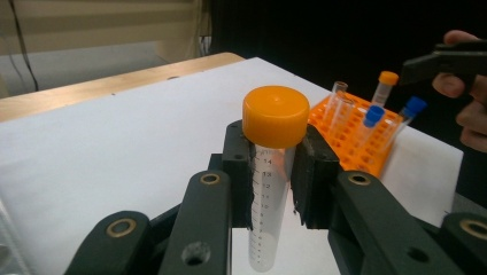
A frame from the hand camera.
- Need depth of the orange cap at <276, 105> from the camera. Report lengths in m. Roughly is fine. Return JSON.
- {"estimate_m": 0.08}
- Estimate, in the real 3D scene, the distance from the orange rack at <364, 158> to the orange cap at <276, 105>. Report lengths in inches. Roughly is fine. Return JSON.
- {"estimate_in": 11}
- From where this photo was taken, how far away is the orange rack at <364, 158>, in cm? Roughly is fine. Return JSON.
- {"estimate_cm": 32}
